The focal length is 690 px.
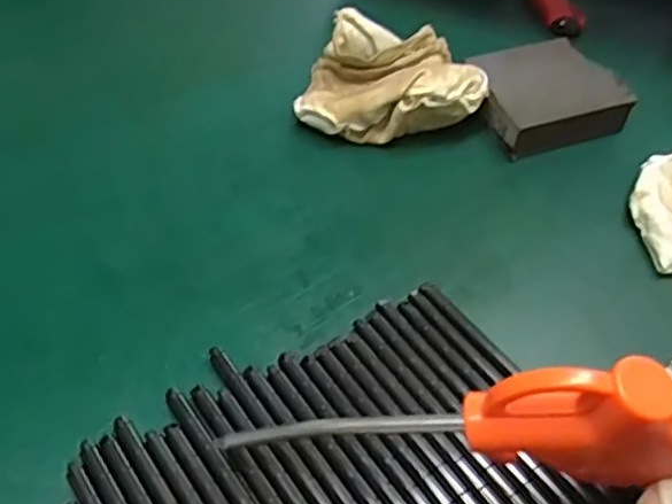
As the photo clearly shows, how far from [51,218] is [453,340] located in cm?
22.0

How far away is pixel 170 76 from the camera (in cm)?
47.1

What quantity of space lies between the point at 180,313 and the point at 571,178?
23.8cm

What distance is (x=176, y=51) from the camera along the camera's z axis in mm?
504

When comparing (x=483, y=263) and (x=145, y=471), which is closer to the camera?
(x=145, y=471)

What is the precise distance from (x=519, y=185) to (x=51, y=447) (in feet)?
0.915

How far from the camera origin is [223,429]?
0.289 meters

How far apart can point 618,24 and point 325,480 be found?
1.359 ft

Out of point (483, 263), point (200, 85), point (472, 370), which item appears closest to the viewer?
point (472, 370)

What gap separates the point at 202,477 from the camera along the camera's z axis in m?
0.277

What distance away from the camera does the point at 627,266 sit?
0.370 m

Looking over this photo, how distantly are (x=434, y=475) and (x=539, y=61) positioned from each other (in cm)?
28.1

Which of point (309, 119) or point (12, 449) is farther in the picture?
point (309, 119)

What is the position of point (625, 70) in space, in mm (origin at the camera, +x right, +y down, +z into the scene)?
(216, -136, 517)

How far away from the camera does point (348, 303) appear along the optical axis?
34.0 centimetres

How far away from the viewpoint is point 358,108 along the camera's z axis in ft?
1.291

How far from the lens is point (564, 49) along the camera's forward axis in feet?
1.477

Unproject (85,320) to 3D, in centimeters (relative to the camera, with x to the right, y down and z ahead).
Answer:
(-11.7, 3.2, 32.4)

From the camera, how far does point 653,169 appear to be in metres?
0.392

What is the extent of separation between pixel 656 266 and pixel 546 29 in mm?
230

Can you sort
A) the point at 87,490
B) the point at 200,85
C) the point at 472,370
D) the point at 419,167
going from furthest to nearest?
the point at 200,85 → the point at 419,167 → the point at 472,370 → the point at 87,490

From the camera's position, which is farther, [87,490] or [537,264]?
[537,264]

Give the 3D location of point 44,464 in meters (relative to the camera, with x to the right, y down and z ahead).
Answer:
(-0.119, 0.086, 0.282)
